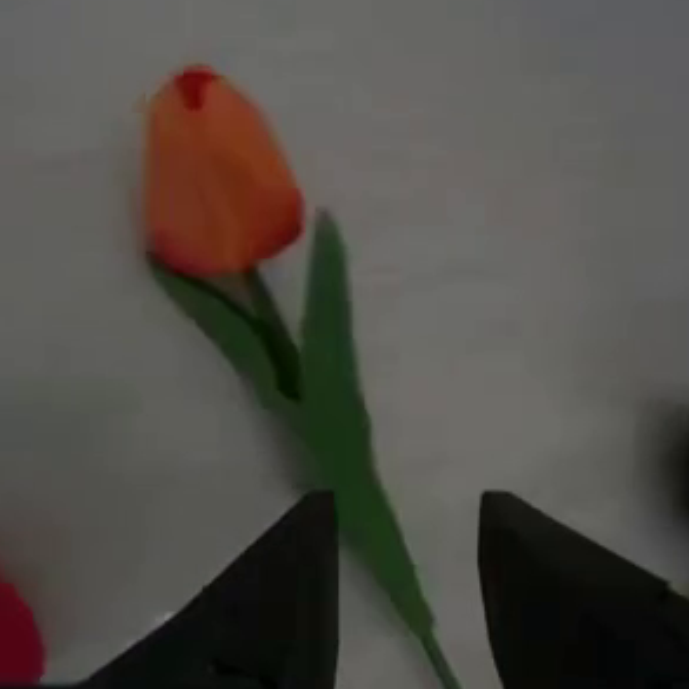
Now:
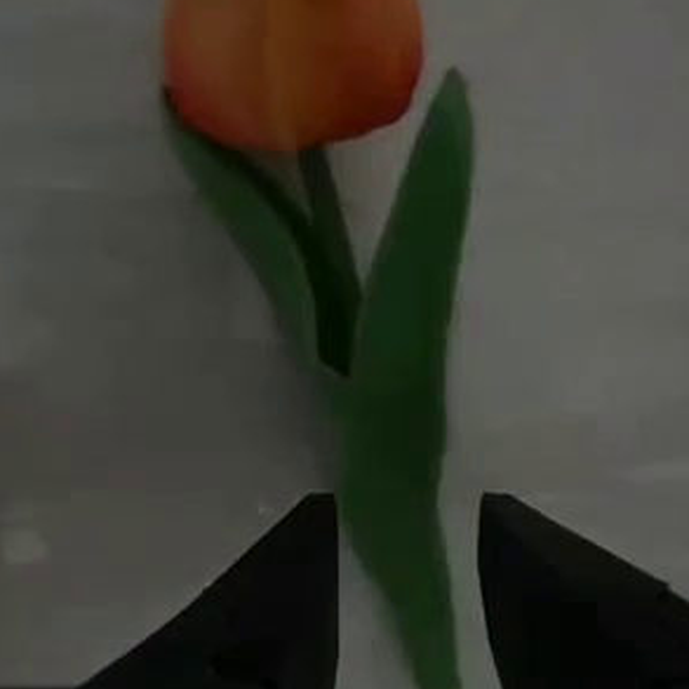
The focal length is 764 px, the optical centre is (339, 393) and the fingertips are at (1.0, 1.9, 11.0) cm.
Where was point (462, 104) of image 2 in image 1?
[333, 233]
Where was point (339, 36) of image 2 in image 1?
[254, 204]
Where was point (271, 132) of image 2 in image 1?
[223, 260]
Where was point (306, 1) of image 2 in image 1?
[231, 188]
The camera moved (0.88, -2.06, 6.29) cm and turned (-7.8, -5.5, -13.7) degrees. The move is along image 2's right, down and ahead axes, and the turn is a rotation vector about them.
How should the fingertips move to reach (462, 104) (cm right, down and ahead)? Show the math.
Same point in image 1: (333, 233)
Lens distortion: too large to triangulate
Estimated depth ≈ 13.0 cm
Right of the camera = (x - centre x) × depth / focal length = (462 - 339) × 13.0 / 764 = 2.1 cm
Down from the camera = (y - centre y) × depth / focal length = (104 - 393) × 13.0 / 764 = -4.9 cm
From the fingertips = (right, down, depth) - fingertips = (2.1, -4.9, 13.0) - (1.0, 1.9, 11.0) = (1.1, -6.8, 2.0) cm
Between the fingers? no
